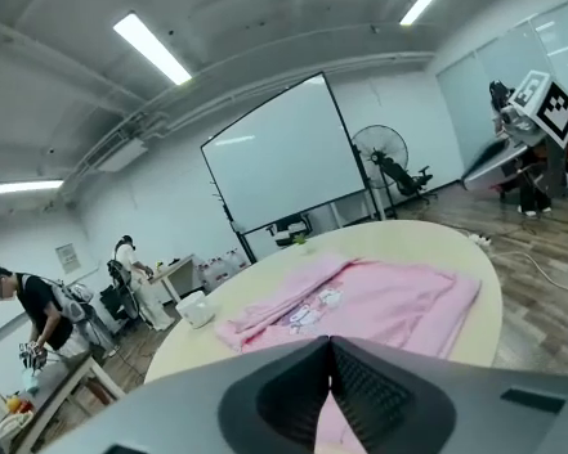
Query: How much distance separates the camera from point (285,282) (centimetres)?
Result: 62
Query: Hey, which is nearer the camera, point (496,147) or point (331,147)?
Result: point (496,147)
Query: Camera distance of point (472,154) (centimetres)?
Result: 255
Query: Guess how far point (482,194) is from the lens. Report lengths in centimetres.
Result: 209
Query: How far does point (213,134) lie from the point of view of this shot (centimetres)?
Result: 333
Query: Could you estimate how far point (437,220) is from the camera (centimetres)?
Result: 210
